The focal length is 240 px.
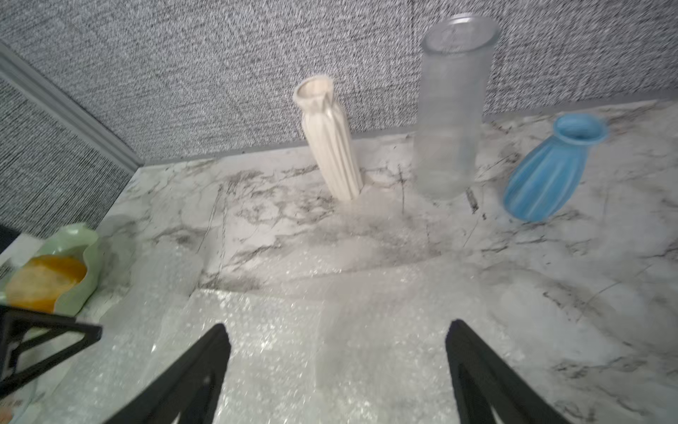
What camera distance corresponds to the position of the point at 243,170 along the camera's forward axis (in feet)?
1.844

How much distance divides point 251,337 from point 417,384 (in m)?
0.222

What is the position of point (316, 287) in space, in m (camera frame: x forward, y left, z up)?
(0.353, 0.020, -0.113)

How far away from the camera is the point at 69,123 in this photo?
582 millimetres

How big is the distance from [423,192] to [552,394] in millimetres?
252

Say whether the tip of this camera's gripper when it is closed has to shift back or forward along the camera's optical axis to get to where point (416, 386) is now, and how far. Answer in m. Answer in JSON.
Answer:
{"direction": "forward", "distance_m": 0.161}

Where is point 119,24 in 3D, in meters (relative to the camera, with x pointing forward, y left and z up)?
(0.409, 0.363, 0.292)

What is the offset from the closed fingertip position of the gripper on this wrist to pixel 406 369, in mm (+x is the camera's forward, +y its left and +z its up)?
(172, -86, -121)

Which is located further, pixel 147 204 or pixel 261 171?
pixel 147 204

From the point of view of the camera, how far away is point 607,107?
0.372 metres

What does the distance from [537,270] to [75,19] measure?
803 mm

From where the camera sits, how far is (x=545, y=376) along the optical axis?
0.765 ft

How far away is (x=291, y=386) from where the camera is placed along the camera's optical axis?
0.290m

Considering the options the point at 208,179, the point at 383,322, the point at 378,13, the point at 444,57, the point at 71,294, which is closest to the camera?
the point at 444,57

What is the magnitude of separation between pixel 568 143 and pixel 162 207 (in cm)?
71.6

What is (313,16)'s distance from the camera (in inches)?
13.88

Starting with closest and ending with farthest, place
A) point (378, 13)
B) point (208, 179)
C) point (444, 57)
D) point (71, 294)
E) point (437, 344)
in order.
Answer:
point (444, 57)
point (437, 344)
point (378, 13)
point (71, 294)
point (208, 179)

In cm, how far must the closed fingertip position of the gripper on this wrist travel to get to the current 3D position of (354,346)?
23.1

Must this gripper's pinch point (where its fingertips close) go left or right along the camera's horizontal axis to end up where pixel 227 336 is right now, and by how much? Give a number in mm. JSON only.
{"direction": "left", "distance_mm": 44}

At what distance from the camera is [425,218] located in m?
0.363

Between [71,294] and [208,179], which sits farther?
[208,179]

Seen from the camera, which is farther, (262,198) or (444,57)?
(262,198)

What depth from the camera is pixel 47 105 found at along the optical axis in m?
0.546

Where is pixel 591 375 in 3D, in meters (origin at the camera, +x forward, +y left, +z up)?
(0.225, -0.248, -0.150)

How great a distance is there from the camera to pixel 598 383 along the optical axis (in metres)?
0.221

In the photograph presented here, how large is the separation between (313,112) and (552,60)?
382 mm

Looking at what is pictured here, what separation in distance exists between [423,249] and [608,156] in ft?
0.943
